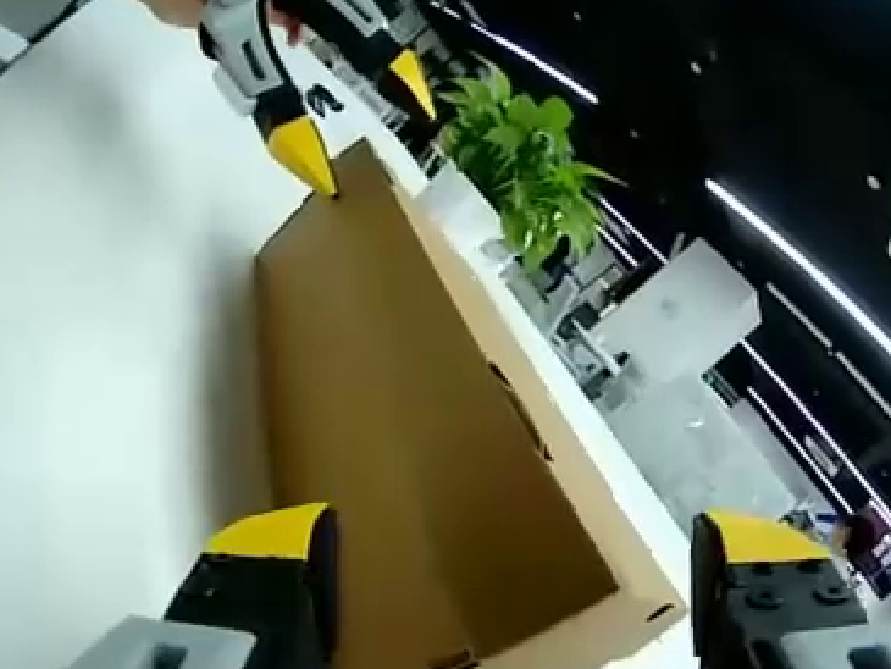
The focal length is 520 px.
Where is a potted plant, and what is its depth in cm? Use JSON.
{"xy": [501, 140], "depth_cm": 76.7}
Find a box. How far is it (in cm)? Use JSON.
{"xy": [496, 579], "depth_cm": 12.0}
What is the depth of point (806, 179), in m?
3.108
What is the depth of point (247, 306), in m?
0.280
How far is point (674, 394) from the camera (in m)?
1.185
